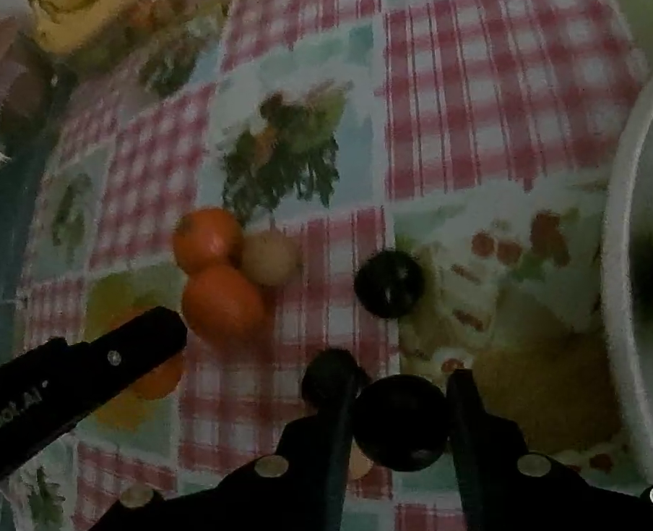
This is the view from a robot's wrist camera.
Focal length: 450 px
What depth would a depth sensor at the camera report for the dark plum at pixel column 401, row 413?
115 mm.

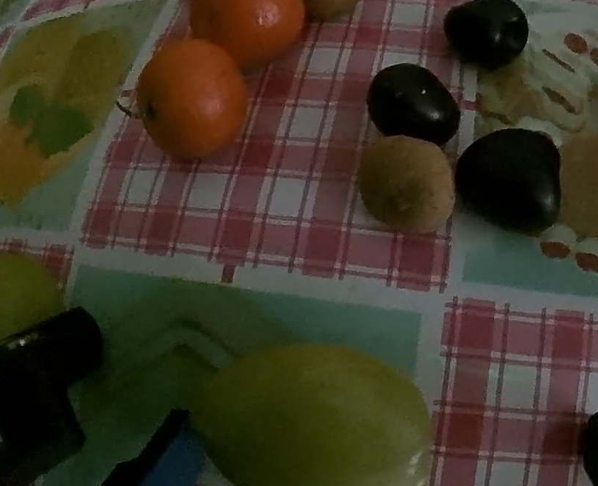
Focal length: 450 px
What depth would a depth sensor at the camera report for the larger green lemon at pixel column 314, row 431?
78 mm.

